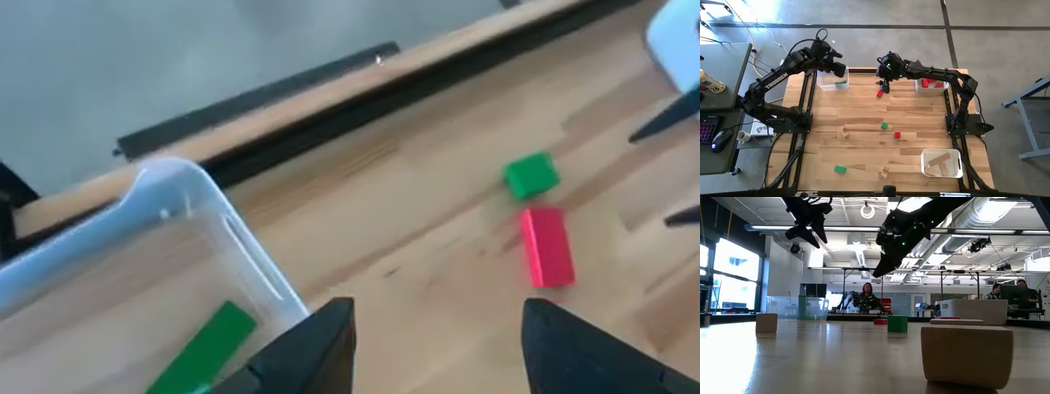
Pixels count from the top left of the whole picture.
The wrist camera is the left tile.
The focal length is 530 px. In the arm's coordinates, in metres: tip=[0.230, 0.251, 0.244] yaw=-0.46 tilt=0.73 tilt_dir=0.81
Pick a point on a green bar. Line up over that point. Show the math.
Green bar: pixel (199, 355)
Where the gripper would land: (314, 392)
Error right in the image ≈ -0.073 m
Error up in the image ≈ 0.021 m
Image right, in the arm's axes = (cos(yaw), sin(yaw)) = (cos(-0.46), sin(-0.46)) = (0.896, -0.444)
Image up, in the arm's axes = (-sin(yaw), cos(yaw)) = (0.444, 0.896)
Move = error right · image right + error up · image up = -0.073 · (0.896, -0.444) + 0.021 · (0.444, 0.896) = (-0.056, 0.051) m
Goal = tip + move = (0.230, 0.251) + (-0.056, 0.051) = (0.174, 0.302) m
Distance to move = √((-0.056)² + 0.051²) = 0.076 m
Already lined up (within 0.02 m)? 0.076 ≥ 0.02, so no
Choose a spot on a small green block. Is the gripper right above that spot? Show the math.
Small green block: pixel (530, 176)
Where the gripper would land: (314, 392)
Error right in the image ≈ 0.158 m
Error up in the image ≈ 0.163 m
Image right, in the arm's axes = (cos(yaw), sin(yaw)) = (cos(-0.46), sin(-0.46)) = (0.896, -0.444)
Image up, in the arm's axes = (-sin(yaw), cos(yaw)) = (0.444, 0.896)
Move = error right · image right + error up · image up = 0.158 · (0.896, -0.444) + 0.163 · (0.444, 0.896) = (0.214, 0.076) m
Goal = tip + move = (0.230, 0.251) + (0.214, 0.076) = (0.444, 0.327) m
Distance to move = √(0.214² + 0.076²) = 0.227 m
Lined up (within 0.02 m)? 0.227 ≥ 0.02, so no
